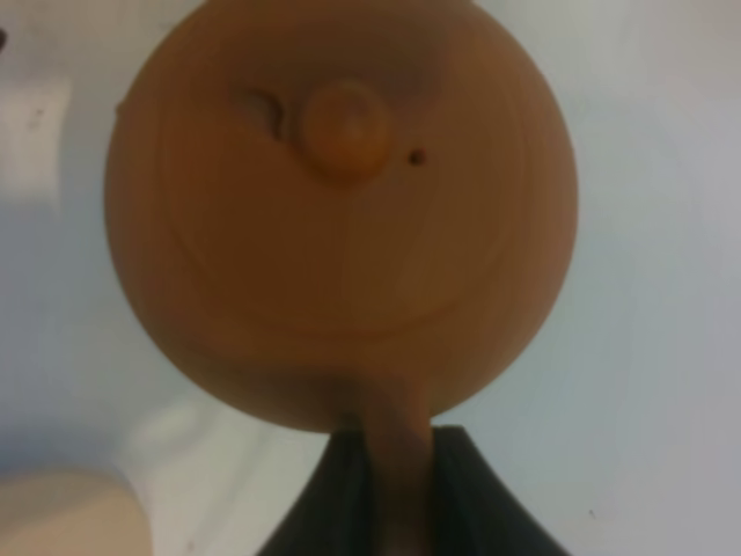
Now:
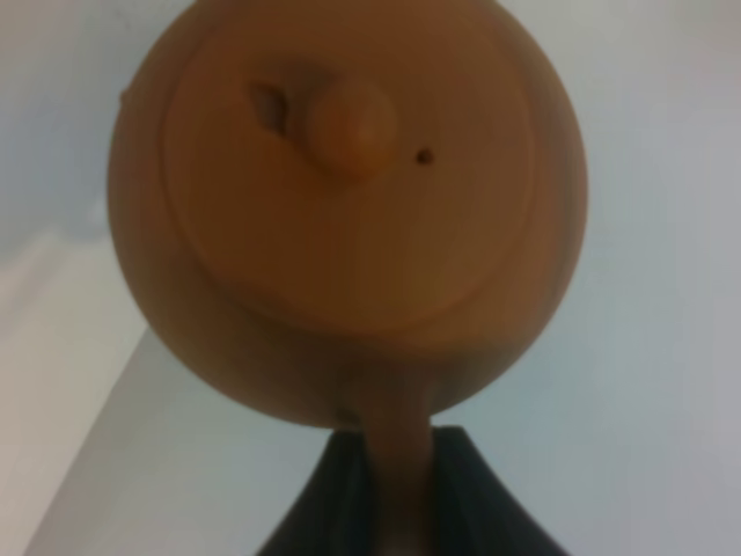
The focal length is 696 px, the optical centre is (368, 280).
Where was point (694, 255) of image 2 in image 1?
out of view
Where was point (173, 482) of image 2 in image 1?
hidden
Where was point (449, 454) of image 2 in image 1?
on the gripper
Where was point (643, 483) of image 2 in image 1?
out of view
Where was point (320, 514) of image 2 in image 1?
on the gripper
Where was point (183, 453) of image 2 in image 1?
hidden
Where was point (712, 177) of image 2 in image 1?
out of view
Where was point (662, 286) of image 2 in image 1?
out of view
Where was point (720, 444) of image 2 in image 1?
out of view
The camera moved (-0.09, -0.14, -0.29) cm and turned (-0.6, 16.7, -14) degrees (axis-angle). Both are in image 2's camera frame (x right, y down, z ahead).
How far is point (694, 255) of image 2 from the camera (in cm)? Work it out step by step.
Match in image 1: out of view, so can't triangulate
Depth ~ 31.9 cm
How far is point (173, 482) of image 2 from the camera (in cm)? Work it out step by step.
Match in image 1: hidden, so can't triangulate
Depth ~ 34.8 cm
